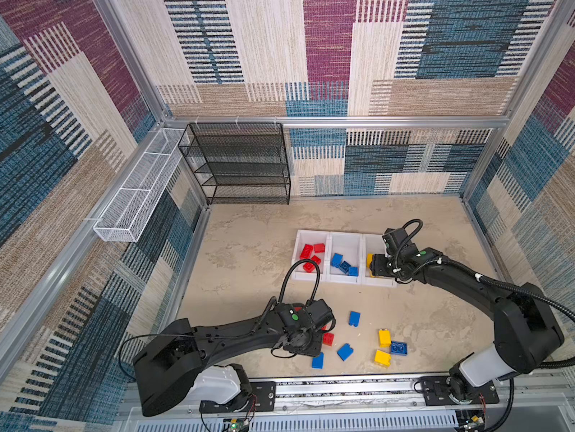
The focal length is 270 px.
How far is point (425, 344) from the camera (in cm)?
84.1
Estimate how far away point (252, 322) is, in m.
0.535
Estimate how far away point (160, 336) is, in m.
0.452
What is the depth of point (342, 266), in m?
0.980
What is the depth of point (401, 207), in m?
1.190
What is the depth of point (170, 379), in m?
0.411
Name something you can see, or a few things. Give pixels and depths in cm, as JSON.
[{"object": "aluminium base rail", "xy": [333, 404], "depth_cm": 74.2}]
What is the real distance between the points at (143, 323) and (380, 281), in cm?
76.1
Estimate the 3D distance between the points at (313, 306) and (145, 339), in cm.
58.9
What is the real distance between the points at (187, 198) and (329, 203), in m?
0.594
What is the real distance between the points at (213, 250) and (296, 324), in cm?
61.8
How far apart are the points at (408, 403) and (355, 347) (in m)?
0.196
